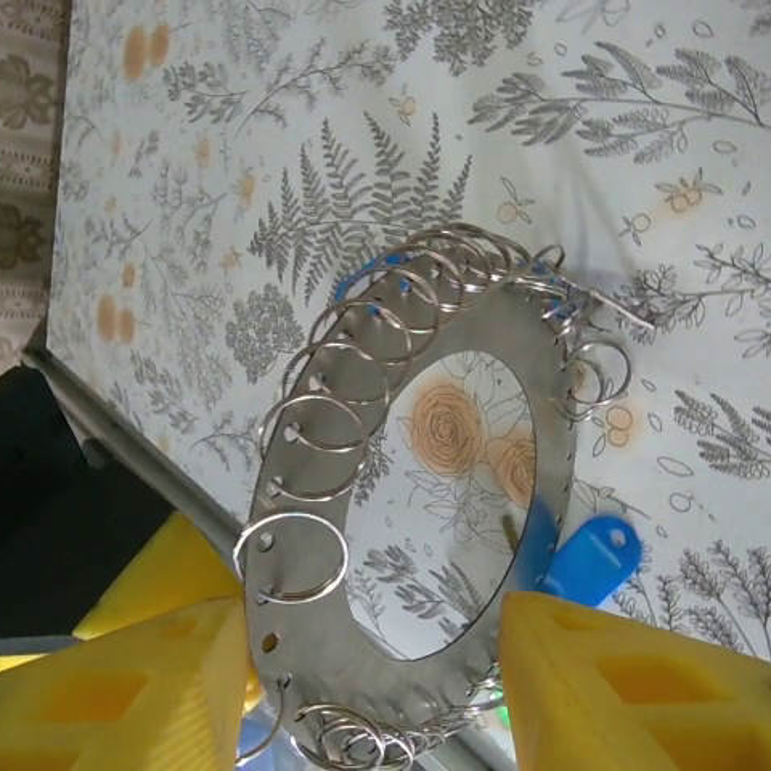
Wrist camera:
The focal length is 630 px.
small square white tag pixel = small square white tag not found
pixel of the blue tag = 590,562
